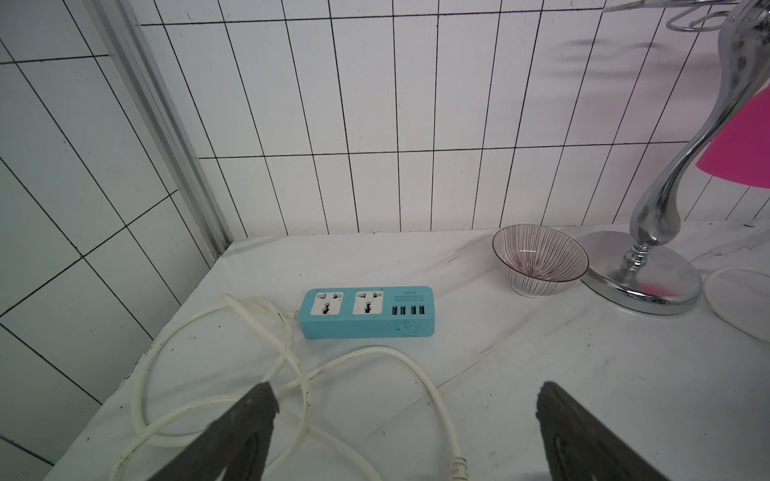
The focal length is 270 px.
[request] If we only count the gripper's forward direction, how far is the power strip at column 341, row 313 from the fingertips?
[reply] 0.175 meters ahead.
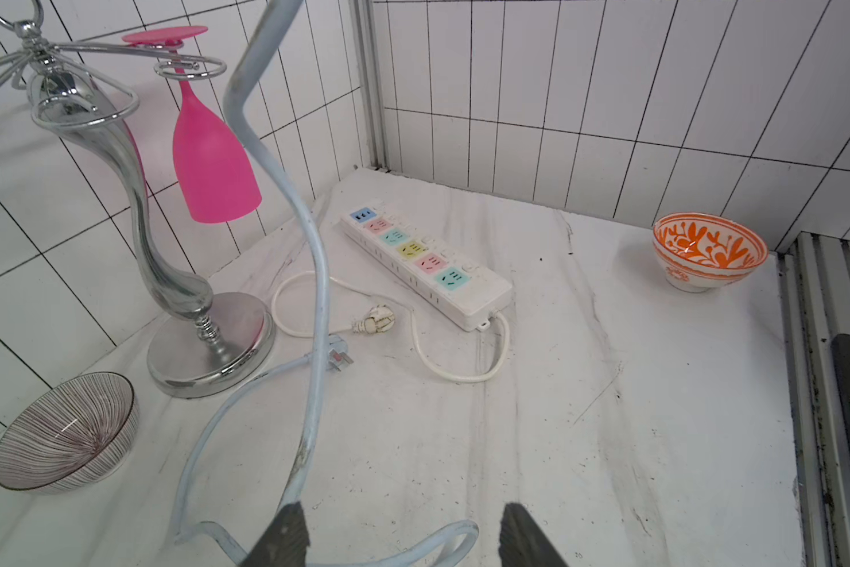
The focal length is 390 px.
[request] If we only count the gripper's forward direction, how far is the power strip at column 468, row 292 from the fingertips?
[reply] 0.356 meters ahead.
